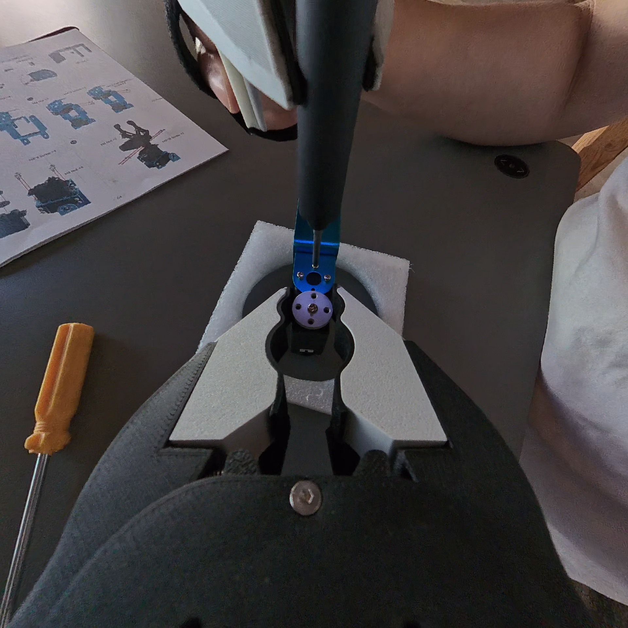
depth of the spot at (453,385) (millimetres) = 78
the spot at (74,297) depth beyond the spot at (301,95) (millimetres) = 112
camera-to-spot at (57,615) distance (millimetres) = 38
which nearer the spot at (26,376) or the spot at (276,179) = spot at (26,376)
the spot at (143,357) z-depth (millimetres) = 165
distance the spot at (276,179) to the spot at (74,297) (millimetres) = 180
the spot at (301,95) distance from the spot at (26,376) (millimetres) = 210
